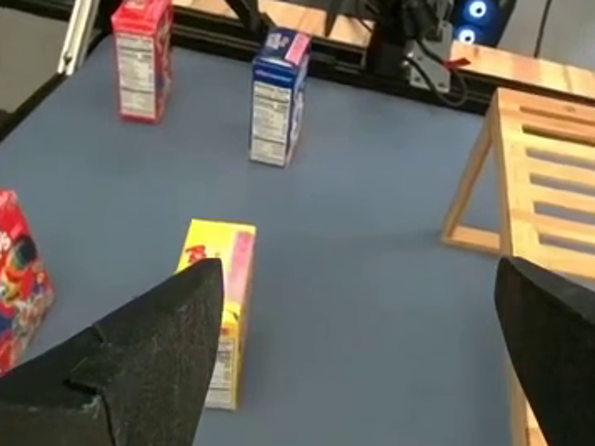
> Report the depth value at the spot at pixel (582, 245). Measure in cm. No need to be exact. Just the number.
31
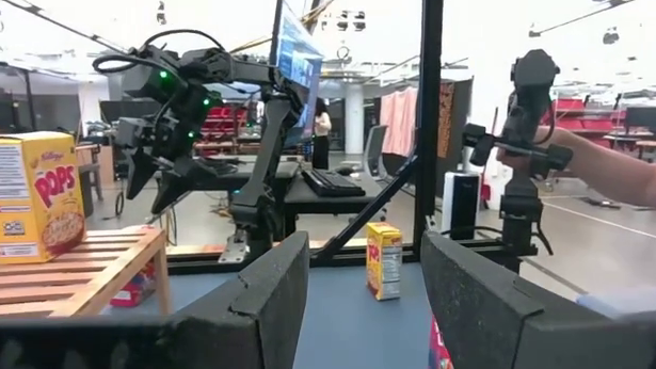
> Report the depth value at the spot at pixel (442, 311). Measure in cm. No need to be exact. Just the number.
9
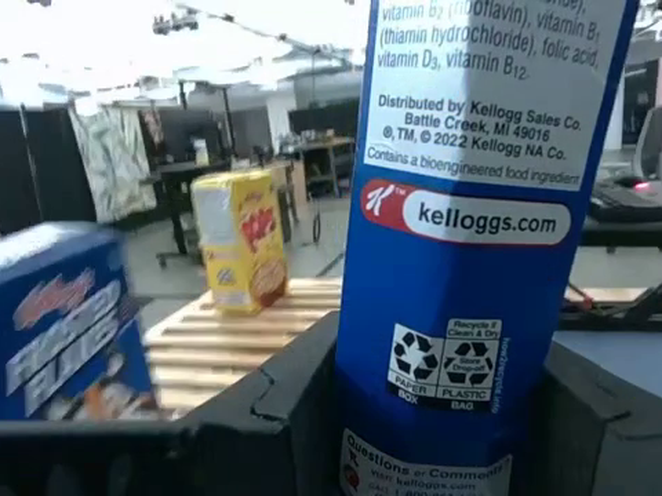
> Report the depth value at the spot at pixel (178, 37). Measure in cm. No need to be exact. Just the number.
506
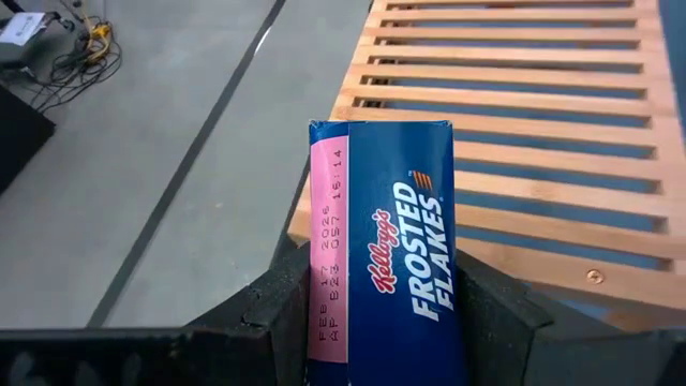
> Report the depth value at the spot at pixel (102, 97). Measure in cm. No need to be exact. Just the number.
205
